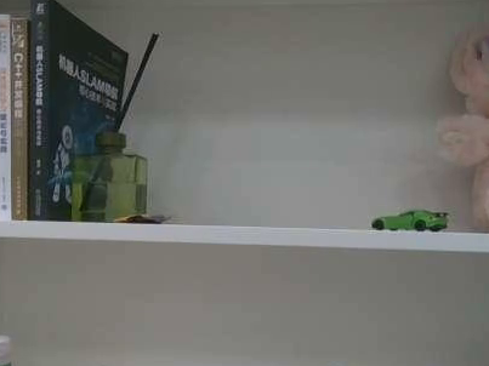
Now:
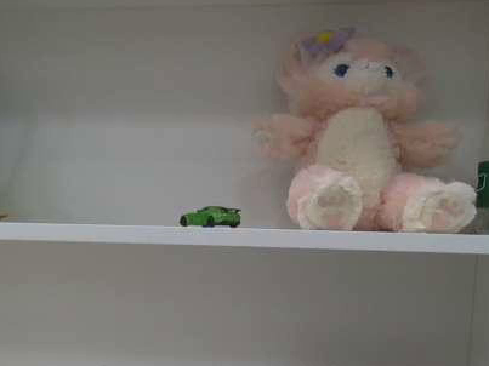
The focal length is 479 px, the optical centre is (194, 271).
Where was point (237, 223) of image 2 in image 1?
[443, 227]
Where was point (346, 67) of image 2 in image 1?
out of view
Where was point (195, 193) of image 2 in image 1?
[354, 195]
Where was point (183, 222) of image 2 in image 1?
[378, 225]
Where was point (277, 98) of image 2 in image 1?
[442, 99]
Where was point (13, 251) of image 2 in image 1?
[160, 254]
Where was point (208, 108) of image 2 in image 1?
[369, 109]
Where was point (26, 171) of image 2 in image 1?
[175, 172]
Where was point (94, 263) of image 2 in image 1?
[244, 267]
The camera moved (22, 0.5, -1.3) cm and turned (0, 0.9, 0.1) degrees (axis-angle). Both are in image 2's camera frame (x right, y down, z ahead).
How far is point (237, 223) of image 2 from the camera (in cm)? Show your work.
In image 1: (443, 227)
Lens distortion: small
Without the rotation = (443, 227) rotated by (0, -0.9, -0.1) degrees = (433, 227)
Shift in x = 433 - 237 = 196 px
Pixels from centre = 433 - 194 = 239 px
Depth = (focal length · move right - pixels from centre · move ahead) / shift = (479 · 22 - 239 · (-1.3)) / 196 = (10538 - (-310.7)) / 196 = 10848.7 / 196 = 55.4 cm
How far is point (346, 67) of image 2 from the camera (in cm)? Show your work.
In image 1: out of view, so can't triangulate
Estimated depth ≈ 58.7 cm
